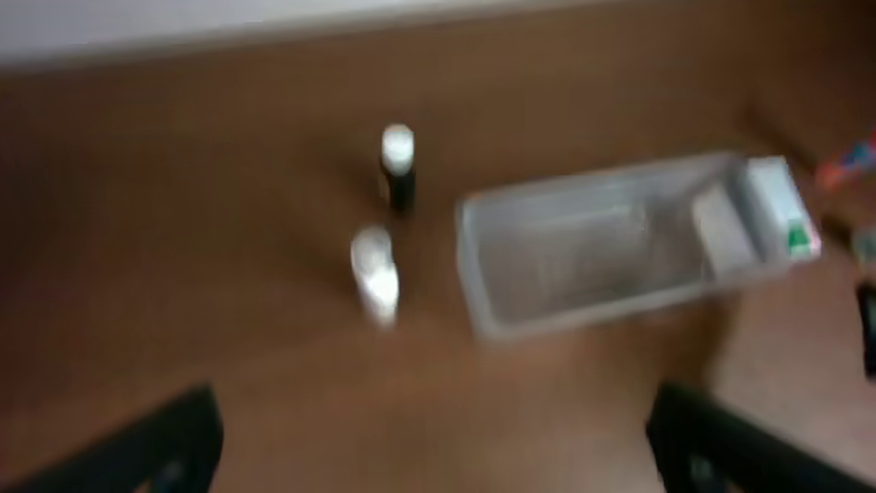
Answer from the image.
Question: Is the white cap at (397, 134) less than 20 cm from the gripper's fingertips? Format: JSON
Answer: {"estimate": false}

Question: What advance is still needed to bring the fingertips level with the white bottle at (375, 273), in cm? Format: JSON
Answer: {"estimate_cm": 25.6}

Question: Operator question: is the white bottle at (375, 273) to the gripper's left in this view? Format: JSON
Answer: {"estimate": true}

